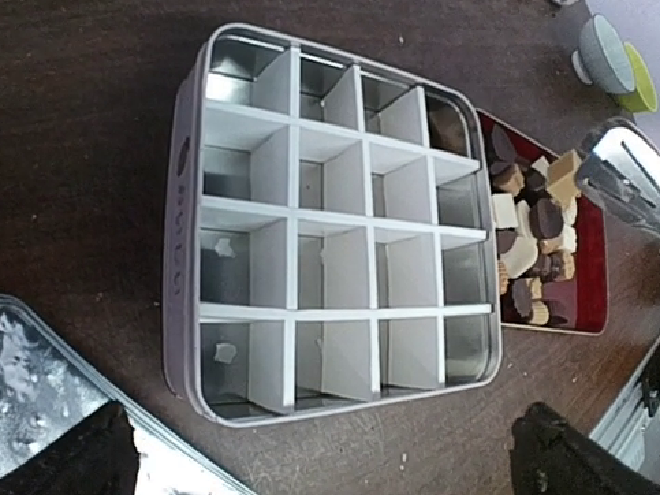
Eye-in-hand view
1. After a top-bottom mirror of this image, would the chocolate at [547, 220] sit in the right or left half?
Right.
2. If the gripper was sweeping rightward in the camera view to line up with the chocolate at [547, 220] and stopped now, which describes its error, overshot or stopped short?
Stopped short.
